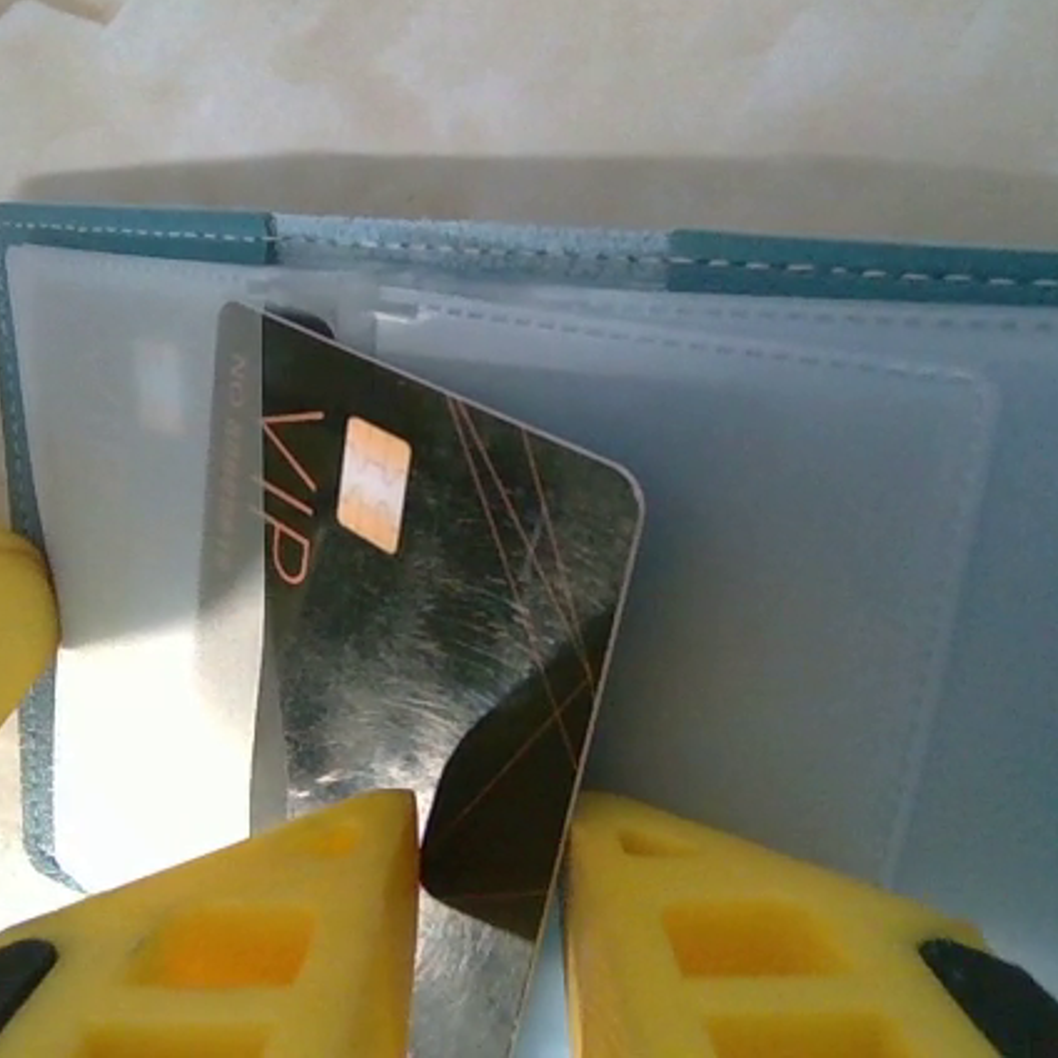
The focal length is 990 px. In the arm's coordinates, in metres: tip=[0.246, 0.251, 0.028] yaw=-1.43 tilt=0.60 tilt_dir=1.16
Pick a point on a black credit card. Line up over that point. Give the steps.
Black credit card: pixel (437, 612)
Going straight down, the gripper lands at: (499, 833)
Offset right in the image: about -0.007 m
Offset up in the image: about 0.021 m
Image right, in the arm's axes = (cos(yaw), sin(yaw)) = (cos(-1.43), sin(-1.43)) = (0.140, -0.990)
Image up, in the arm's axes = (-sin(yaw), cos(yaw)) = (0.990, 0.140)
Move = offset right * image right + offset up * image up = -0.007 * (0.140, -0.990) + 0.021 * (0.990, 0.140) = (0.020, 0.010) m
New position = tip + move = (0.246, 0.251) + (0.020, 0.010) = (0.266, 0.261) m
Distance to move = sqrt(0.020^2 + 0.010^2) = 0.022 m
Already lined up (within 0.02 m)? 0.022 >= 0.02, so no
